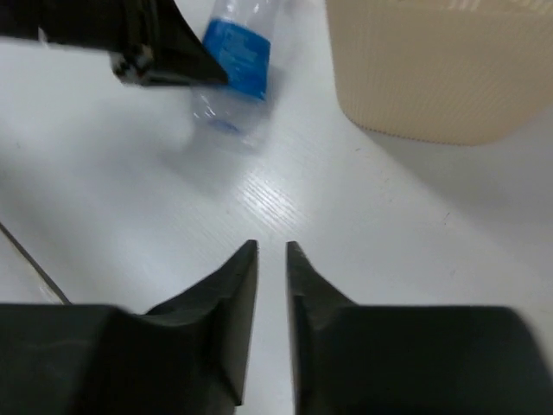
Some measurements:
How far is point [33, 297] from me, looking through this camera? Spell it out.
Three hundred ninety-two millimetres
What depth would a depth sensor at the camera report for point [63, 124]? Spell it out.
Four hundred thirty-eight millimetres
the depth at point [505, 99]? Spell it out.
Two hundred fifty-five millimetres
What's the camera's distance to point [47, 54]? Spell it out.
Four hundred sixty-five millimetres
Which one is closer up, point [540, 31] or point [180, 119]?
Point [540, 31]
